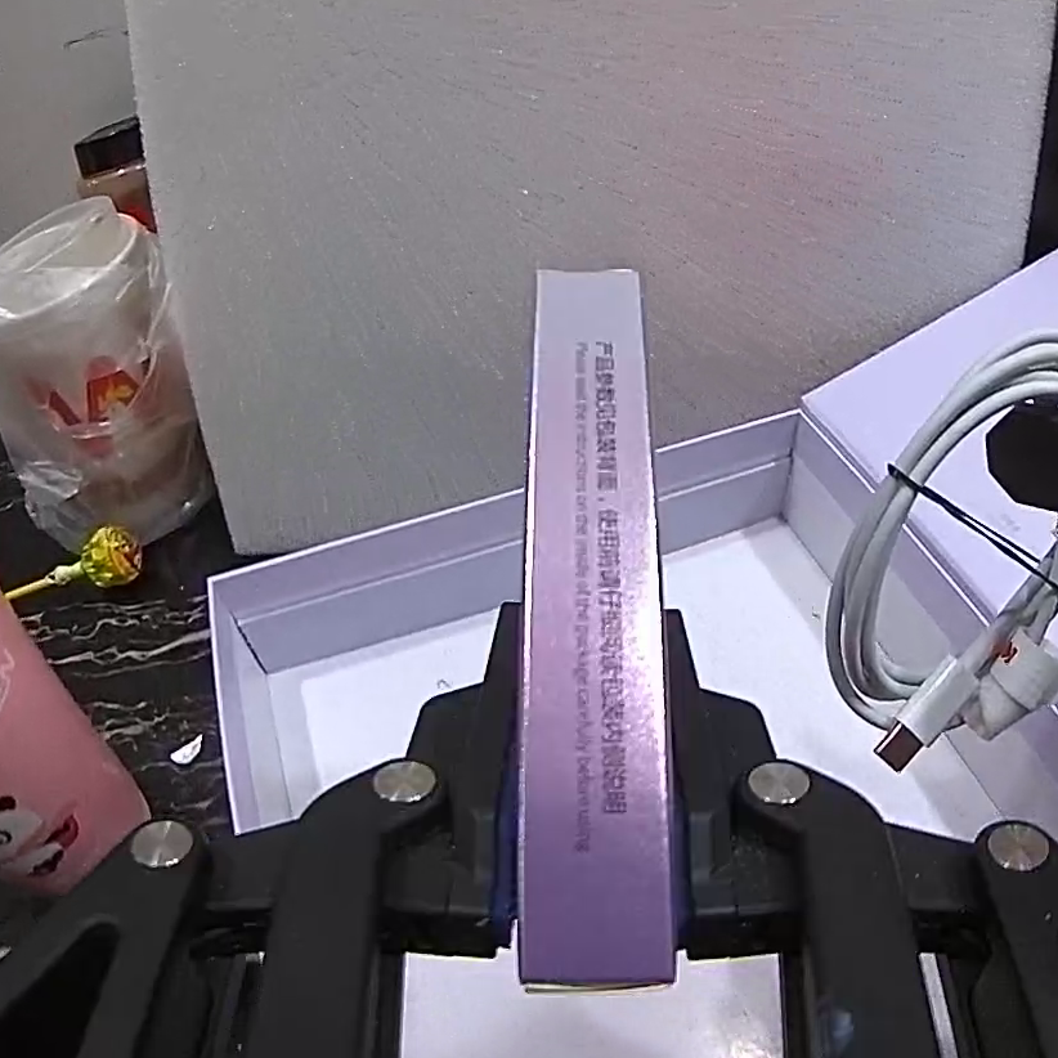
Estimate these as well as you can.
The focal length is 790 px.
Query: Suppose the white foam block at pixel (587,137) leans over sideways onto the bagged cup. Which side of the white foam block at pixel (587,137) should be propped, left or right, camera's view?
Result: left
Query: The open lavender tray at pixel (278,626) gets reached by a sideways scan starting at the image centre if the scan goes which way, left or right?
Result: left
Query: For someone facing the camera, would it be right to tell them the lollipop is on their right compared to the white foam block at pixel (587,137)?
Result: yes
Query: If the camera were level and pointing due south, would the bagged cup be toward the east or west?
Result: east
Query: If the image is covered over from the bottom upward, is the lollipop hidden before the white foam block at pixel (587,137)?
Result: yes
